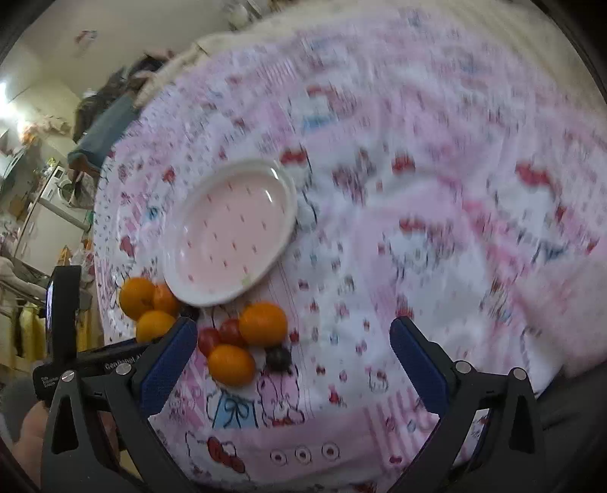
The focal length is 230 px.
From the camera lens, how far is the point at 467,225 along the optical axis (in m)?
0.167

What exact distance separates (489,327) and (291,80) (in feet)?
1.634

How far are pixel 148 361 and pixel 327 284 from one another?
16.1 cm

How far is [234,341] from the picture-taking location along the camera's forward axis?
0.203 metres

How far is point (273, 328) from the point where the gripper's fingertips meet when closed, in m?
0.067

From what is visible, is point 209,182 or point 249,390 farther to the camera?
point 209,182

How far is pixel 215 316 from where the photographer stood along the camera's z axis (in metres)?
0.244

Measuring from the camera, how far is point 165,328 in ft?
0.722

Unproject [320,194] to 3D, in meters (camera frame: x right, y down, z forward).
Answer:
(0.028, -0.063, 0.250)

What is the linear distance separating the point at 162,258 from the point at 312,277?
20.6 centimetres

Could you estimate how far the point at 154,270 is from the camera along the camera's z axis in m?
0.309

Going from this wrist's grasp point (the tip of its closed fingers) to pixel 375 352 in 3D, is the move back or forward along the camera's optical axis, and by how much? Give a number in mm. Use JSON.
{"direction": "forward", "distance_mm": 28}

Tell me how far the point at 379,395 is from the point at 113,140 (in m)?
0.812

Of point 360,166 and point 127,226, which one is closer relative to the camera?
point 360,166

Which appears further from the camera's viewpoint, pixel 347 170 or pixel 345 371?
pixel 347 170

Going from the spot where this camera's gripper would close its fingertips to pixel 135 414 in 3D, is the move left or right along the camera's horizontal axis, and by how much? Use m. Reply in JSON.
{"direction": "left", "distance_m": 0.046}

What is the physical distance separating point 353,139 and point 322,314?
0.665 feet

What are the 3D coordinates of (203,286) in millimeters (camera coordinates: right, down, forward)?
(-107, 40, 258)

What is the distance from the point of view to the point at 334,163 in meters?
0.252

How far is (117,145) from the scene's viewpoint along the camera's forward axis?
0.446 m

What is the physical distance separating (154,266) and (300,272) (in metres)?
0.236

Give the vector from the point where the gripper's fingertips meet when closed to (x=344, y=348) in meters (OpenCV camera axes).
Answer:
(0.037, 0.037, 0.038)

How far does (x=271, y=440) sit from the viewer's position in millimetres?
151

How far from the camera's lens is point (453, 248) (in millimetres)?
165

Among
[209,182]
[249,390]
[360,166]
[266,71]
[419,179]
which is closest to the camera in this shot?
[249,390]

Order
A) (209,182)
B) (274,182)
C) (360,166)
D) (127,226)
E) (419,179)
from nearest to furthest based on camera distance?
(419,179) < (360,166) < (274,182) < (209,182) < (127,226)

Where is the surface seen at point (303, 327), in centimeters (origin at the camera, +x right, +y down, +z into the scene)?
(0.8, 6.5, 19.8)
